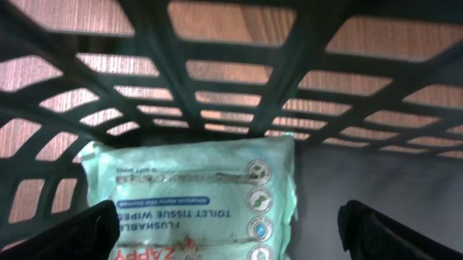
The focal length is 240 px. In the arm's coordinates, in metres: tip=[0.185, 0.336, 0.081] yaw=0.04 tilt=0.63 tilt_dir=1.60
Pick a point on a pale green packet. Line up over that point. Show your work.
Pale green packet: at (203, 194)
Going straight down, the gripper lands at: (229, 203)
Gap right in the picture ≈ -0.014 m
Gap up in the picture ≈ 0.005 m
Picture right, in the arm's axes = (cos(yaw), sin(yaw)) = (cos(0.04), sin(0.04)) = (0.999, 0.040)
Picture up, in the arm's axes = (-sin(yaw), cos(yaw)) = (-0.040, 0.999)
Move = gap right * picture right + gap up * picture up = -0.014 * (0.999, 0.040) + 0.005 * (-0.040, 0.999) = (-0.014, 0.004) m
New position = tip + move = (0.185, 0.336) + (-0.014, 0.004) = (0.171, 0.340) m
Distance to move = sqrt((-0.014)^2 + 0.004^2) = 0.015 m
Already lined up (within 0.02 m)? 0.015 < 0.02, so yes
